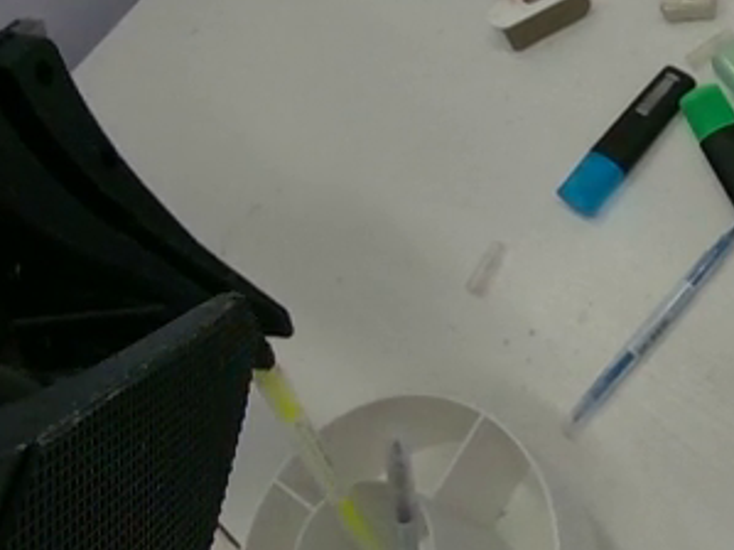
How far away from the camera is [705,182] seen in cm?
52.0

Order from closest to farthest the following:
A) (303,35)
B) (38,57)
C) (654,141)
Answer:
(38,57) → (654,141) → (303,35)

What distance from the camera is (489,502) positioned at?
454 mm

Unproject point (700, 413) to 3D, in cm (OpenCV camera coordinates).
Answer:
(16.6, 7.0, 47.1)

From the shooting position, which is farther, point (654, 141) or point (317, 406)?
point (317, 406)

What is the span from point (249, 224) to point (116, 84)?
8.28 inches

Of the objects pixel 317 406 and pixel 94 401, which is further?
pixel 317 406

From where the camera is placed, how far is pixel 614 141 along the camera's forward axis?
0.541 m

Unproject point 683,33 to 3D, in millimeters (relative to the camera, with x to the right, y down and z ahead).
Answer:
(194, -149, 566)

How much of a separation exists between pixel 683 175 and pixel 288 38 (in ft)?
1.093

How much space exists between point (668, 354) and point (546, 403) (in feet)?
0.231

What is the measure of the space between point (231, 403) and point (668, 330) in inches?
15.39

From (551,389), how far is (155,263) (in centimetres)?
26.7

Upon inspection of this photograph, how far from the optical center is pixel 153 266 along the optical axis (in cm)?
31.3

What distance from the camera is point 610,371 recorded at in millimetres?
502

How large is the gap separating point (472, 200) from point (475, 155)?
0.032 metres

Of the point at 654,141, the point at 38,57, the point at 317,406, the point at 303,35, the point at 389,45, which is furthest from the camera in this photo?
the point at 303,35

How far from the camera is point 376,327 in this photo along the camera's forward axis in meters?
0.586

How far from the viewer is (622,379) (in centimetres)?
49.9

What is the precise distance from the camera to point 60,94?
309 millimetres

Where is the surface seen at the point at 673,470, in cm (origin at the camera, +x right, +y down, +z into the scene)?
(15.0, 9.7, 46.8)

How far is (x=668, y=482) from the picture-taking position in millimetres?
466

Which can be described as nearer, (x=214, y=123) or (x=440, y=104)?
(x=440, y=104)
